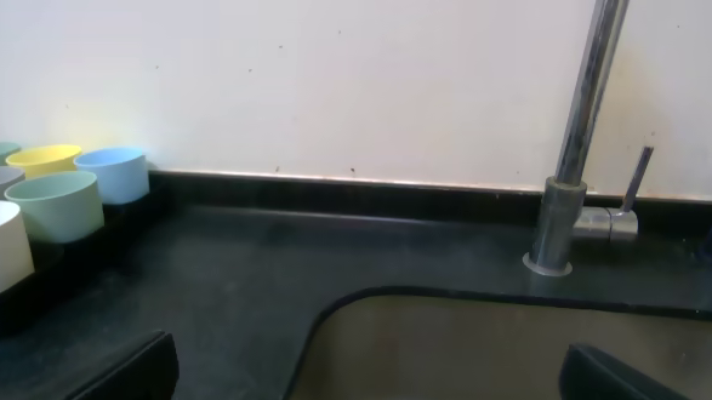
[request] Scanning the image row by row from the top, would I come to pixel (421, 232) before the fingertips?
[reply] yes
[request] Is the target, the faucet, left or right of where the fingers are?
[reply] right
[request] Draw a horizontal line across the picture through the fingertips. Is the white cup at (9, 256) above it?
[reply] yes
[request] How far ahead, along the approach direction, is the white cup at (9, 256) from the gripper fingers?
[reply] 19.7 centimeters
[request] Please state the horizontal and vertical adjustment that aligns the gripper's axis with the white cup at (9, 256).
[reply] left 30.7 centimeters, then down 10.7 centimeters
